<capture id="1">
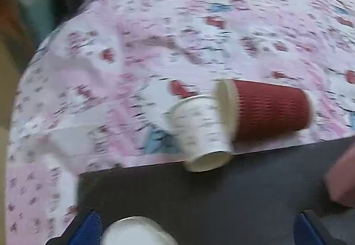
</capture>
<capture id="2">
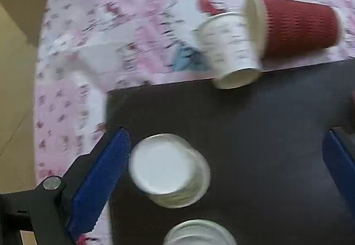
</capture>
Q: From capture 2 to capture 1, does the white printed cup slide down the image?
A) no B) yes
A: B
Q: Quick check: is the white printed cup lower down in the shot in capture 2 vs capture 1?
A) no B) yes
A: A
